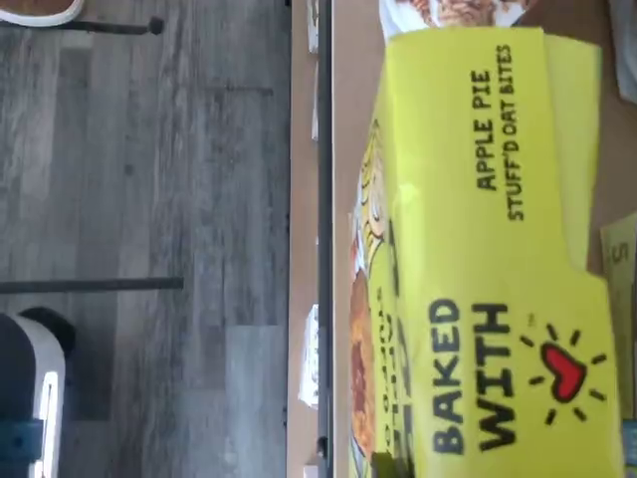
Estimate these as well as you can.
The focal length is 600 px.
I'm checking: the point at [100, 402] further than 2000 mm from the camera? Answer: No.
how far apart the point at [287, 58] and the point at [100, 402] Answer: 66 cm.
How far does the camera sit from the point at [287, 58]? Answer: 109 cm.
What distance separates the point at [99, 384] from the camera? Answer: 93 cm.
